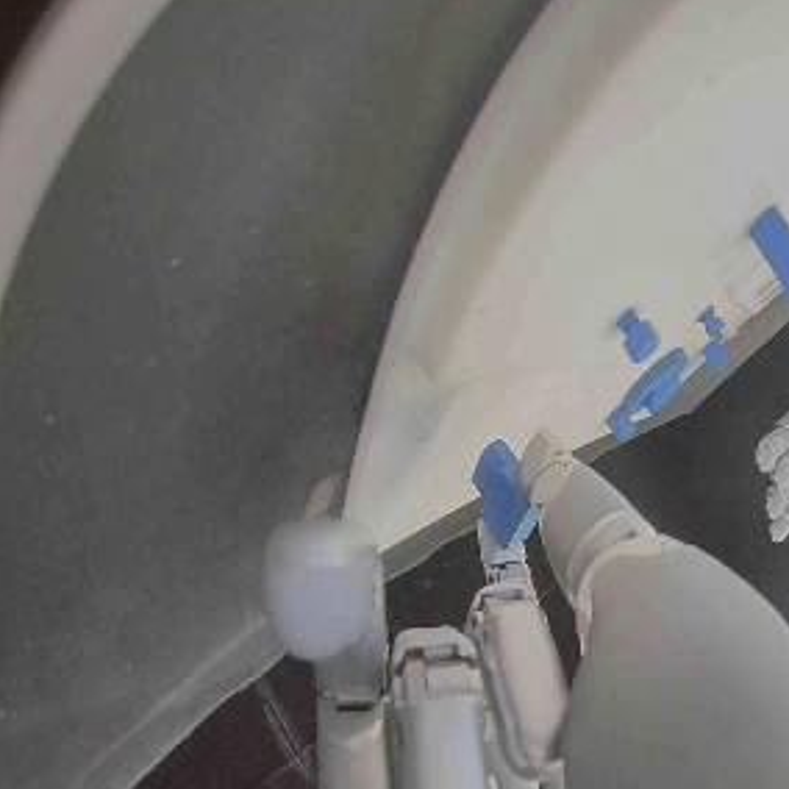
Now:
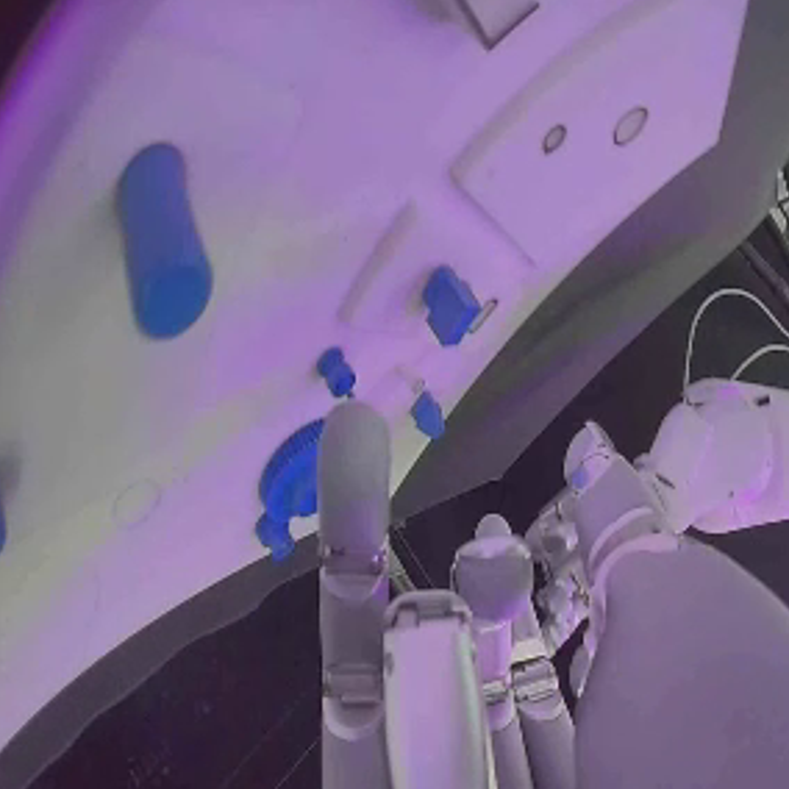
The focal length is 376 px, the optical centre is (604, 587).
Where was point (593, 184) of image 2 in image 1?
out of view
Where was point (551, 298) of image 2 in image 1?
out of view
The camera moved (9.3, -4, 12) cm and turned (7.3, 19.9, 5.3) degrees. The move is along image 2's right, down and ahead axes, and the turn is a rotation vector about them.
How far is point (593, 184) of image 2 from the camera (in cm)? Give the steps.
In image 1: out of view, so can't triangulate
Depth by eye ≈ 16.3 cm
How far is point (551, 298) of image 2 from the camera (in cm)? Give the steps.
In image 1: out of view, so can't triangulate
Depth by eye ≈ 26.4 cm
